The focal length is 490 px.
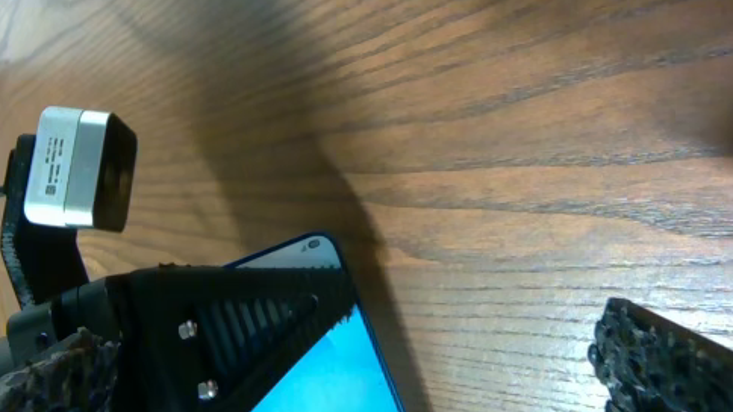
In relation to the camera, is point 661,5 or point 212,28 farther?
point 212,28

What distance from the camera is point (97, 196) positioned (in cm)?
16.9

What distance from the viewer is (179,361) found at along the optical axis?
0.163 meters

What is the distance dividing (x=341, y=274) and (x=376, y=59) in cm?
8.6

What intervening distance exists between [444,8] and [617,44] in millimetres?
56

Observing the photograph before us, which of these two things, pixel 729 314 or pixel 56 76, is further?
pixel 56 76

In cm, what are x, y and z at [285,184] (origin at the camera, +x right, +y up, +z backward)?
(-4.0, 1.1, -23.8)

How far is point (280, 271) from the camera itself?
18.7 centimetres

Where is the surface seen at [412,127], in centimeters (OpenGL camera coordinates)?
(1.7, 2.9, -18.5)

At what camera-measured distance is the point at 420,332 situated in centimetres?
20.1

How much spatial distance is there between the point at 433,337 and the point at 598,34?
0.121 metres

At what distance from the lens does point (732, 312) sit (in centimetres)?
13.3

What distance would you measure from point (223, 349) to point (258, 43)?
0.142m

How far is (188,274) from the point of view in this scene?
169 millimetres

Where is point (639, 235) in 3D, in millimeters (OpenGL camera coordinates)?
(76, -8, -143)

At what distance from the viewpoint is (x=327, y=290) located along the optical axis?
19.5cm

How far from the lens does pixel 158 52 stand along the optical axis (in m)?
0.295

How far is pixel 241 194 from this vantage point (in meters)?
0.264

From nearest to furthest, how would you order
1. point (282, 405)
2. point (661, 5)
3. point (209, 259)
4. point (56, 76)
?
point (661, 5), point (282, 405), point (209, 259), point (56, 76)

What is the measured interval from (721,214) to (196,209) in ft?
0.849

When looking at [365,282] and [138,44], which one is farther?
[138,44]

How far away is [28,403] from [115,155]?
127mm

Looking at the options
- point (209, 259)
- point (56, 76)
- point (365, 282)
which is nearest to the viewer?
point (365, 282)
